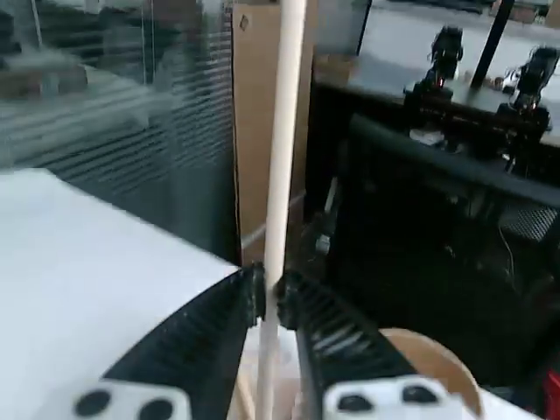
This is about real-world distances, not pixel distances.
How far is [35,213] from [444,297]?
0.658m

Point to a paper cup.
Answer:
[433, 346]

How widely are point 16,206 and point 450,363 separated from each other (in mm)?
584

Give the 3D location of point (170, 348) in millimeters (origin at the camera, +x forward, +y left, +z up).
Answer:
(90, 27, -31)

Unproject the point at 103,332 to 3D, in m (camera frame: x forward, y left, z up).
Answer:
(0.412, 0.191, -0.127)

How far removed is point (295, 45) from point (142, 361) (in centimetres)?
9.1

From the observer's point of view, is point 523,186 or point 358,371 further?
point 523,186

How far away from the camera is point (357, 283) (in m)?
0.774

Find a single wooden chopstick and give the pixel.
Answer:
(284, 131)

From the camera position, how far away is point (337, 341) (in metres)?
0.094

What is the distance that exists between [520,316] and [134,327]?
0.593 meters

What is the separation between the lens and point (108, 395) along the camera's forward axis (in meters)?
0.074

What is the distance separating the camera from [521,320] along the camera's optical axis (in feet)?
2.150

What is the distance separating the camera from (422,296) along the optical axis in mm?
714

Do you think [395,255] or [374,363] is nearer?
[374,363]

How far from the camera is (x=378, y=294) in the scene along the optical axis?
30.13 inches

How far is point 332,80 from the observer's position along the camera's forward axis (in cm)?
148.3

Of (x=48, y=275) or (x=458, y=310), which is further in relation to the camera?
(x=458, y=310)

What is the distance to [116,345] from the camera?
0.402 meters
